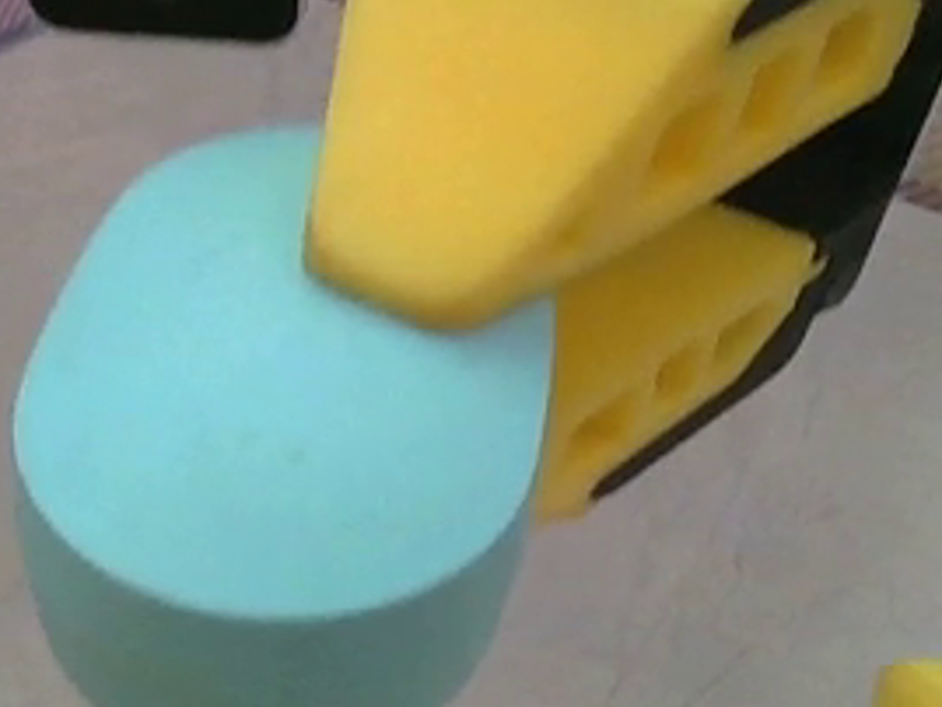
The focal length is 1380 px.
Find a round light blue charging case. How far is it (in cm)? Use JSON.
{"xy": [274, 481], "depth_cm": 9.6}
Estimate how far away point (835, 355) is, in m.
0.588
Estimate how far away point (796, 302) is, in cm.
16.4
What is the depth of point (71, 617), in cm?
9.7
